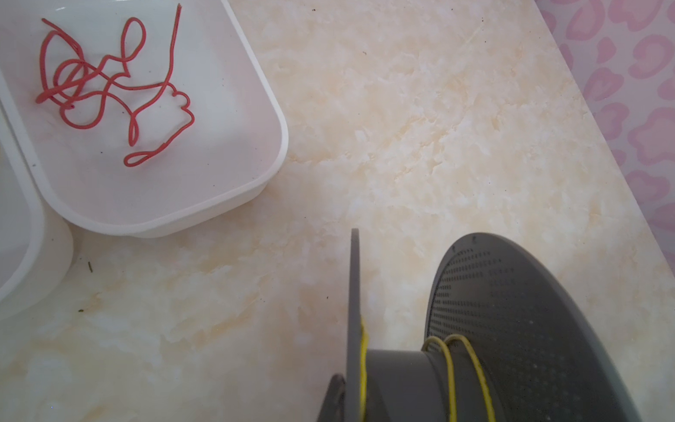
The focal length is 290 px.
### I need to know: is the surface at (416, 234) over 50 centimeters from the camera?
no

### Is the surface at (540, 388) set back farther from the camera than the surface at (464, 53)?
no

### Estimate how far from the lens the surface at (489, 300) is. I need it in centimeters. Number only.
12.4

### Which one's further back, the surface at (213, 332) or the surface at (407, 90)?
surface at (407, 90)

